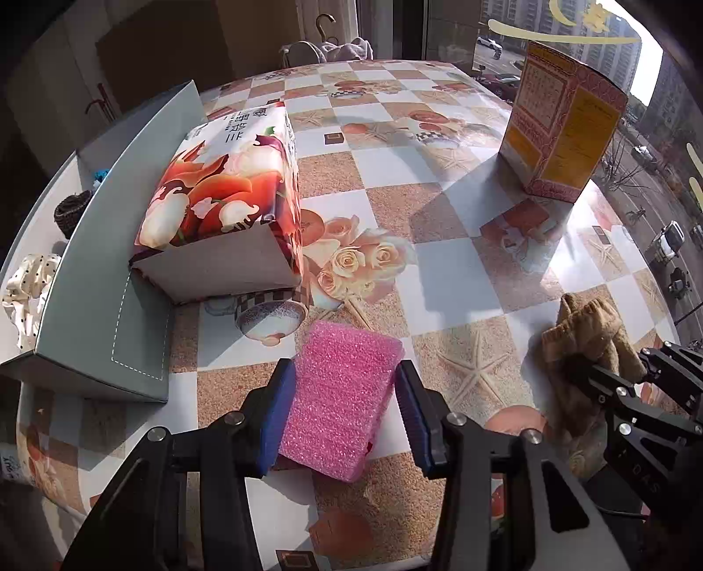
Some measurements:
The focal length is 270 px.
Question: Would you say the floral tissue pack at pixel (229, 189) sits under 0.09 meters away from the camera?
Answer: No

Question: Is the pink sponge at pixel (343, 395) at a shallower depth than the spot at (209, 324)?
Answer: Yes

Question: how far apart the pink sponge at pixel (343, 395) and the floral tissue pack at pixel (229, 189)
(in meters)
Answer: About 0.115 meters, straight-line.

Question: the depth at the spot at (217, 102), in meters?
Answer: Maybe 0.359 meters.

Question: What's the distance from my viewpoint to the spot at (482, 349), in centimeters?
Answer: Estimated at 14.3 centimeters.

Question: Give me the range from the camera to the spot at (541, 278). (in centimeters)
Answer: I'd say 16.3 centimeters.

